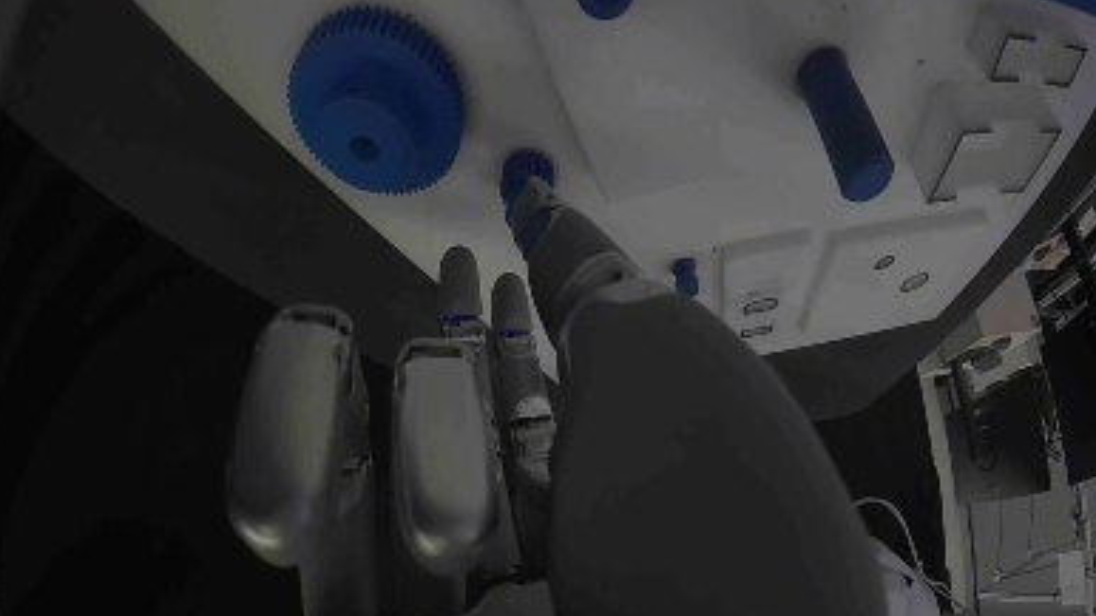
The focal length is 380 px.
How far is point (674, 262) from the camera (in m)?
0.210
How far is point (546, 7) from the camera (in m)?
0.085
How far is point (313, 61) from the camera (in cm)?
8.4
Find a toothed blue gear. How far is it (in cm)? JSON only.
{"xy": [364, 92], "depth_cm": 9.1}
